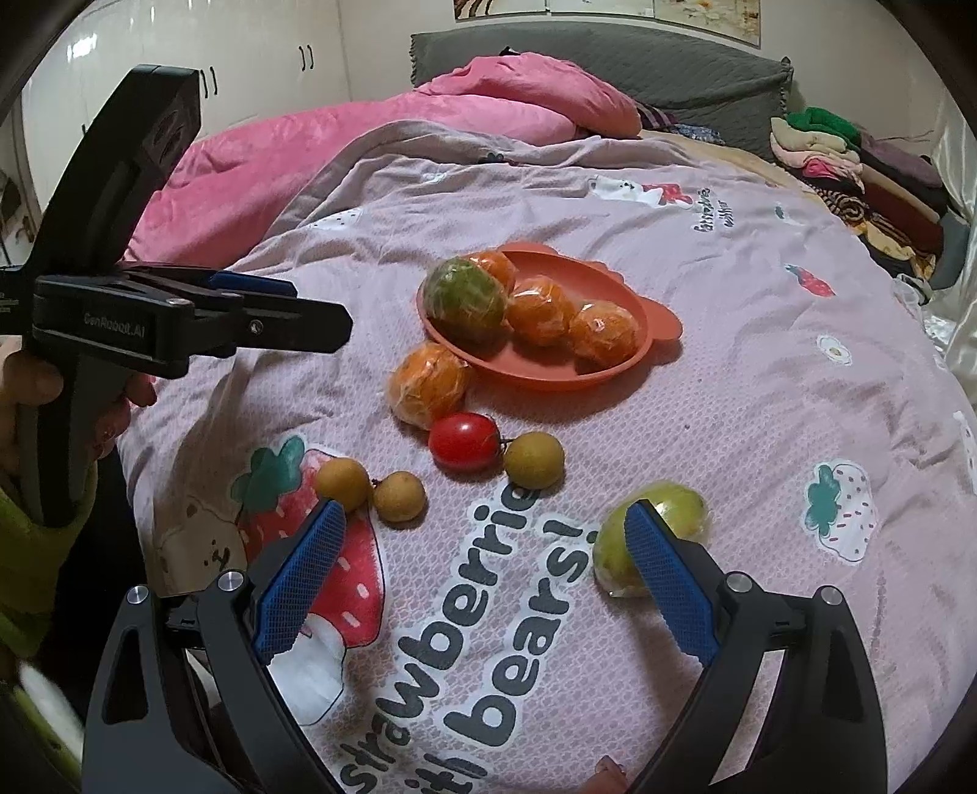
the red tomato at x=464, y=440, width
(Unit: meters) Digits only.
0.035
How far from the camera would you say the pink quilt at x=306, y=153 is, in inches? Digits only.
14.9
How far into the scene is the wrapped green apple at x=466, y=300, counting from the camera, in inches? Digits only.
7.9
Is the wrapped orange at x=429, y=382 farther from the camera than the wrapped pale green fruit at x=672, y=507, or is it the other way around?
wrapped orange
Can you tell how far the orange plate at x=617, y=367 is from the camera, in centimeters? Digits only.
17.7
